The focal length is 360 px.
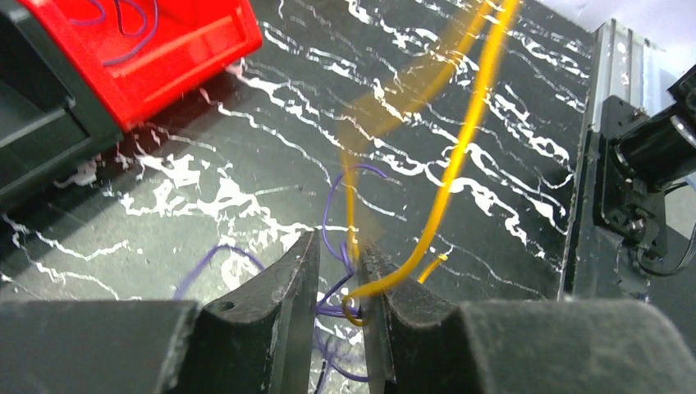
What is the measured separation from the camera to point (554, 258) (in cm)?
28.0

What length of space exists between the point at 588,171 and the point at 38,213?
436 mm

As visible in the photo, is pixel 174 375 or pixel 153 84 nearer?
pixel 174 375

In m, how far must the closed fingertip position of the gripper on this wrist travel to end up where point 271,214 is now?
0.091

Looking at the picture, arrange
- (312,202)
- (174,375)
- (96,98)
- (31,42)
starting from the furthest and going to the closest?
(312,202), (96,98), (31,42), (174,375)

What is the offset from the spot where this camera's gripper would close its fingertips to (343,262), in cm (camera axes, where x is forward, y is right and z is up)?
(7.9, 0.4, -2.2)

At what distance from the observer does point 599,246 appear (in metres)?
0.302

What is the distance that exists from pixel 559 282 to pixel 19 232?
35.1 cm

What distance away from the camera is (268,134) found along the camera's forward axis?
0.846 feet

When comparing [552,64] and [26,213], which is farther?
[552,64]

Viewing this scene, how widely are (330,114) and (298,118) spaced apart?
0.089ft

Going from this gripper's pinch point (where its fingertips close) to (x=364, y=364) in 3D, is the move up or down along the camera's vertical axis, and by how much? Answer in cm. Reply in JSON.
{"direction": "down", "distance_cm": 7.6}

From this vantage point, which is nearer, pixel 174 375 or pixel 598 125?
pixel 174 375

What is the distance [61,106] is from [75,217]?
6.1 centimetres

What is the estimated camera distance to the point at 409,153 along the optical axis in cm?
28.8

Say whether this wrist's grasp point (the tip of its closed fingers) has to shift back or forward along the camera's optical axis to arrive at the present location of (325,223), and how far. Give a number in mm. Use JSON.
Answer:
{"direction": "forward", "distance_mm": 88}

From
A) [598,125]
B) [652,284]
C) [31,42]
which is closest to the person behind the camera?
[31,42]

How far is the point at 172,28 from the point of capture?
0.895 feet

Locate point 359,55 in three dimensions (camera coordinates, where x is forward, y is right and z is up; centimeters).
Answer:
(32.7, 1.6, 13.4)

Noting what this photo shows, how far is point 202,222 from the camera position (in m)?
0.214

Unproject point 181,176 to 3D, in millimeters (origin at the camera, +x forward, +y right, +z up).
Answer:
(224, -101, 15)

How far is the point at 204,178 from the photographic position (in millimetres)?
228

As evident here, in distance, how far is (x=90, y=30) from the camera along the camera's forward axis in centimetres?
25.2

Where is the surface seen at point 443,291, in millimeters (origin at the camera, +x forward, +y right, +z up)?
(239, 69, -62)

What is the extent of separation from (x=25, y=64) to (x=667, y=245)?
48.9 cm

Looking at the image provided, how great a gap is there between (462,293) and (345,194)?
0.346 ft

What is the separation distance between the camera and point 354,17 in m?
0.352
